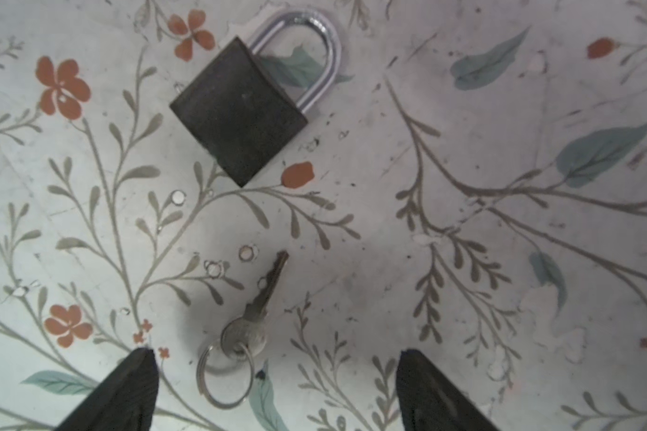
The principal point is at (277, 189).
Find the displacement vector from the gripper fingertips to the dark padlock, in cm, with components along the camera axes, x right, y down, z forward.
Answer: -0.9, -7.0, -0.3
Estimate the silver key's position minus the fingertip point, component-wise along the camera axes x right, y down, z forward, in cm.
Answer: -1.1, -0.3, 1.7
